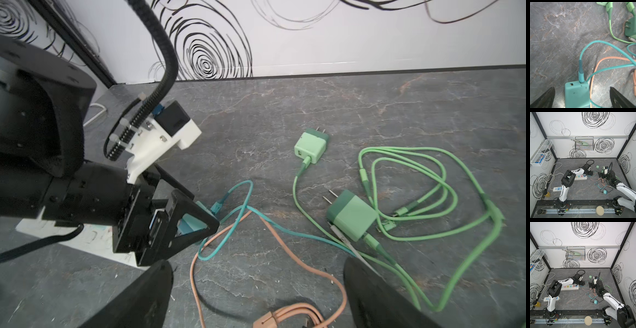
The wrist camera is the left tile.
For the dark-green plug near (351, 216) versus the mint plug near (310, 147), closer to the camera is the dark-green plug.
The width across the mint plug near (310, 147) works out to 4.5 cm.
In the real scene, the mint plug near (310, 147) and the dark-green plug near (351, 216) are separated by 11.3 cm, point to point.
